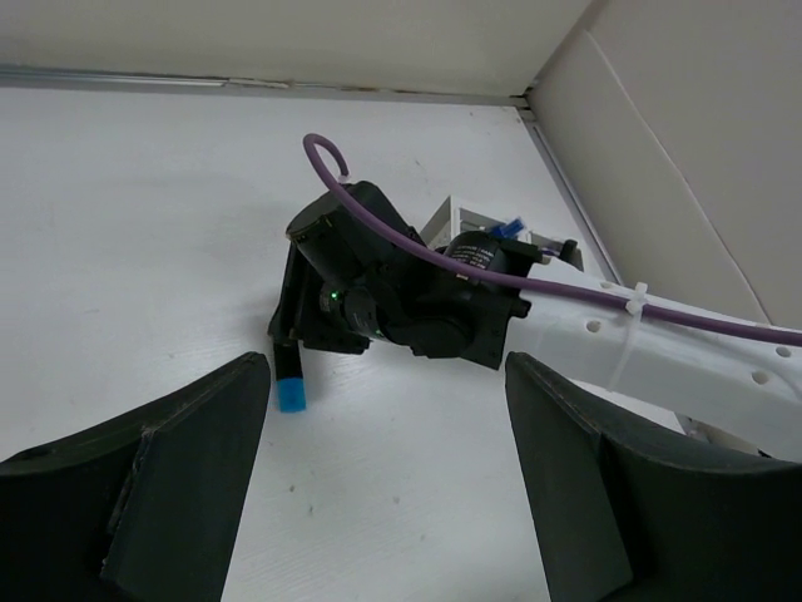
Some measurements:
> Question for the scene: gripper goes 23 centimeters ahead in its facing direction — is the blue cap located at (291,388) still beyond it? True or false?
False.
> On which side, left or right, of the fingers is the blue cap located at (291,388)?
Left.
